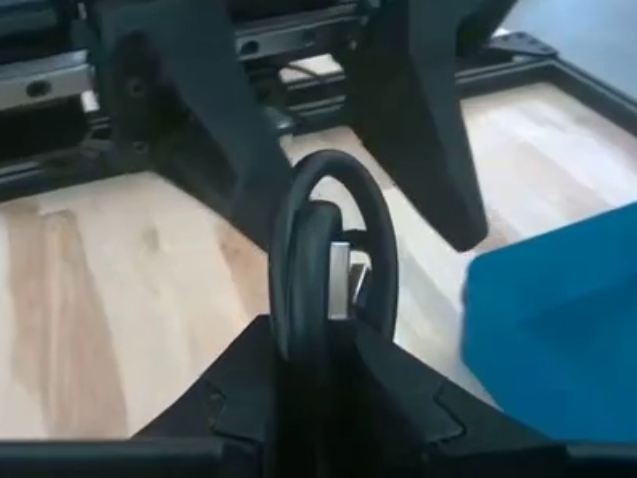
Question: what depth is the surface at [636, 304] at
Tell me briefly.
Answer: Looks like 14.7 inches.

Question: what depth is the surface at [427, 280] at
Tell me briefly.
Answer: Looks like 14.9 inches.

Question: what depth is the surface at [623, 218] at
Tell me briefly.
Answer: Looks like 13.5 inches.

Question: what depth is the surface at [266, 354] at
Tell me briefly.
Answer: Looks like 3.3 inches.

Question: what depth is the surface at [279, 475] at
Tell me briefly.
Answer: Looks like 3.2 inches.

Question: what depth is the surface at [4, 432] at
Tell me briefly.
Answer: Looks like 11.0 inches.

